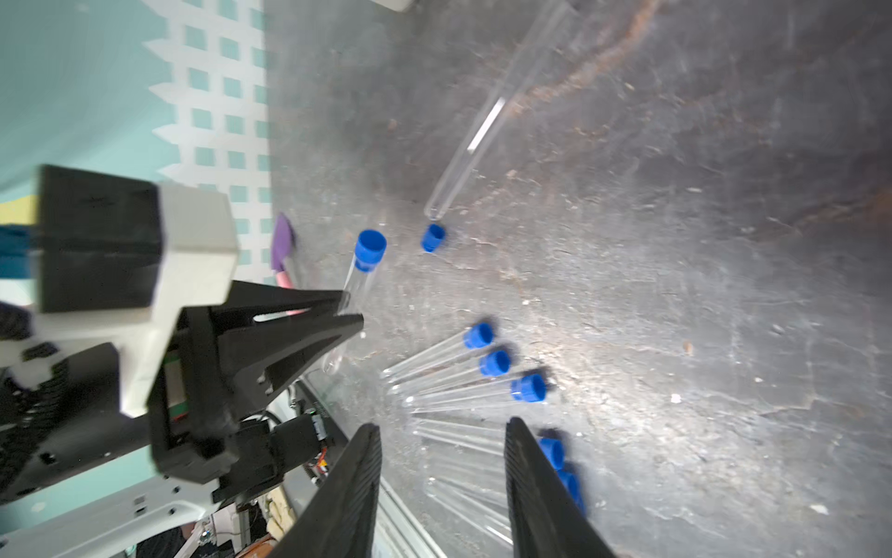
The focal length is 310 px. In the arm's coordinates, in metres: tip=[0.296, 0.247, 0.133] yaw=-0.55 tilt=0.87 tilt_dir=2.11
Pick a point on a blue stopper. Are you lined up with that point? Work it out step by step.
Blue stopper: at (527, 388)
Going straight down, the gripper lands at: (594, 352)
Offset right in the image ≈ -0.035 m
Offset up in the image ≈ -0.029 m
Image right, in the arm's axes = (cos(yaw), sin(yaw)) = (cos(-0.55), sin(-0.55)) = (0.853, -0.523)
Image up, in the arm's axes = (-sin(yaw), cos(yaw)) = (0.523, 0.853)
Move = offset right * image right + offset up * image up = -0.035 * (0.853, -0.523) + (-0.029) * (0.523, 0.853) = (-0.045, -0.006) m
Target = tip + move = (0.296, 0.247) + (-0.045, -0.006) = (0.251, 0.241) m
Distance to move = sqrt((-0.045)^2 + (-0.006)^2) = 0.045 m
Lined up (within 0.02 m)? 0.045 >= 0.02, so no
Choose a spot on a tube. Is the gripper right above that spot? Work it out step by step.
Tube: at (475, 149)
Going straight down, the gripper lands at: (594, 352)
Offset right in the image ≈ -0.086 m
Offset up in the image ≈ 0.117 m
Image right, in the arm's axes = (cos(yaw), sin(yaw)) = (cos(-0.55), sin(-0.55)) = (0.853, -0.523)
Image up, in the arm's axes = (-sin(yaw), cos(yaw)) = (0.523, 0.853)
Move = offset right * image right + offset up * image up = -0.086 * (0.853, -0.523) + 0.117 * (0.523, 0.853) = (-0.012, 0.145) m
Target = tip + move = (0.296, 0.247) + (-0.012, 0.145) = (0.284, 0.392) m
Distance to move = sqrt((-0.012)^2 + 0.145^2) = 0.145 m
Lined up (within 0.02 m)? 0.145 >= 0.02, so no
